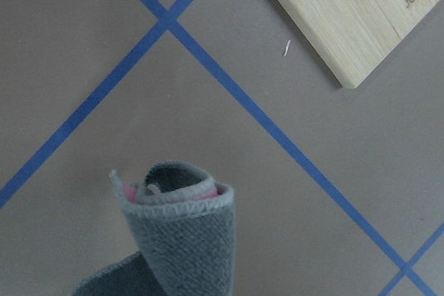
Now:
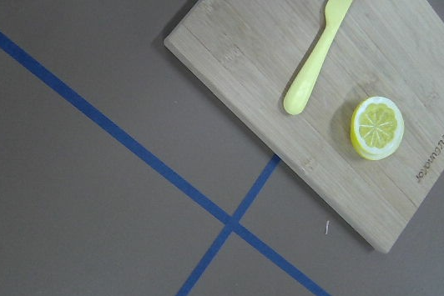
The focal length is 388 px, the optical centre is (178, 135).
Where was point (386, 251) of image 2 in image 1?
[354, 86]
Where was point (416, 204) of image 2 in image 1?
[400, 35]
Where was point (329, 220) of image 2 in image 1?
[290, 40]
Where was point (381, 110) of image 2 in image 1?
out of view
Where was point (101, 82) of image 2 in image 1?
out of view
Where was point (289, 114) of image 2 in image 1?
out of view
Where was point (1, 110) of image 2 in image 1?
out of view
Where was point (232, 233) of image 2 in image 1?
[167, 31]
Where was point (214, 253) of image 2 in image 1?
[143, 52]
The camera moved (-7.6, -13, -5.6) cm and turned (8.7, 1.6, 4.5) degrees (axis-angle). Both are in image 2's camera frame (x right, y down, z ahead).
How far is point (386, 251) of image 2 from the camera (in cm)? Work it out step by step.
In image 1: (354, 86)
Lens distortion: small
Corrected for the turn = (354, 86) rotated by (-8.7, -1.6, -4.5) degrees = (337, 132)
Parallax in y = 132 - 251 = -119 px
Pixels from centre = 132 - 135 = -3 px
Depth = (focal length × move down - pixels from centre × move ahead) / parallax = (388 × (-13) - (-3) × (-5.6)) / (-119) = (-5044 - 16.8) / (-119) = -5060.8 / (-119) = 42.5 cm
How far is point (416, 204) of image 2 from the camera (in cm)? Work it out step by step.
In image 1: (400, 35)
Lens distortion: small
Corrected for the turn = (400, 35) rotated by (-8.7, -1.6, -4.5) degrees = (374, 81)
Parallax in y = 81 - 204 = -123 px
Pixels from centre = 81 - 135 = -54 px
Depth = (focal length × move down - pixels from centre × move ahead) / parallax = (388 × (-13) - (-54) × (-5.6)) / (-123) = (-5044 - 302.4) / (-123) = -5346.4 / (-123) = 43.5 cm
